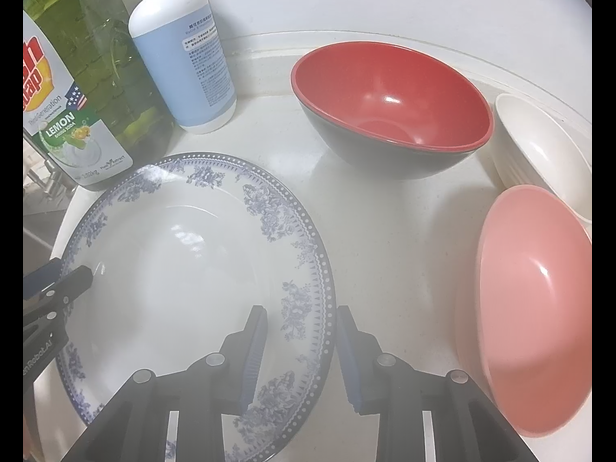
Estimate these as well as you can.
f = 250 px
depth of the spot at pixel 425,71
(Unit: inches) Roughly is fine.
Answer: 5
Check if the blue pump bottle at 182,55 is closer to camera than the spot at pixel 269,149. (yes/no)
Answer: Yes
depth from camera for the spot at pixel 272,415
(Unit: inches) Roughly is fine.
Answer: 3
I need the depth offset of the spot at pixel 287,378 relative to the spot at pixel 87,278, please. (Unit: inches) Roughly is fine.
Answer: -1
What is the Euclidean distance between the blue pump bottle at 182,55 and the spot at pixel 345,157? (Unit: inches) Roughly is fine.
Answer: 5
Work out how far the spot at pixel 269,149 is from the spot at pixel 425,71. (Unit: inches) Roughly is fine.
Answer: 5
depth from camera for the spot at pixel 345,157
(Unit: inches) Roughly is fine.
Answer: 5
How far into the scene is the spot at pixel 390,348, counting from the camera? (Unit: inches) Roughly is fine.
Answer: 4
